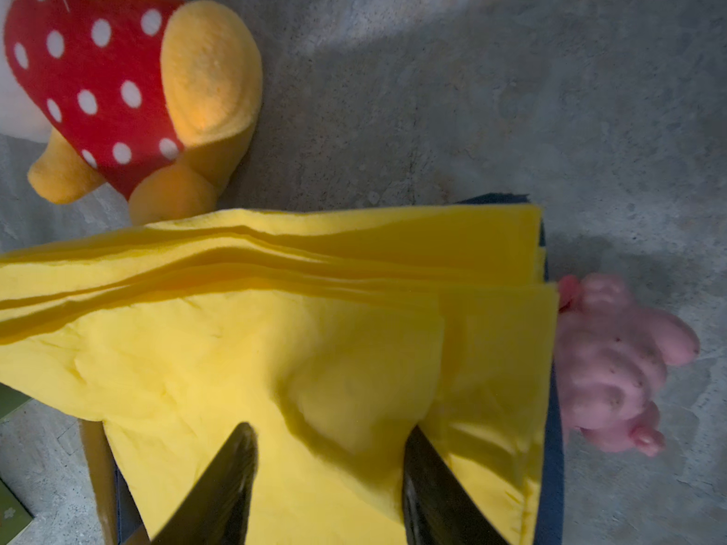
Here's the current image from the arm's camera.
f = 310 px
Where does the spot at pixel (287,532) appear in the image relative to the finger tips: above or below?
below

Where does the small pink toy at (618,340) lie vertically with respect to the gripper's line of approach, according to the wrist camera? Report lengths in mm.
up by 12

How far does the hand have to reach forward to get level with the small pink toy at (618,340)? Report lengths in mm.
28

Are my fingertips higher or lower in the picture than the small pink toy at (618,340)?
lower

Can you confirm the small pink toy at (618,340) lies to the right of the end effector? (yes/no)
yes

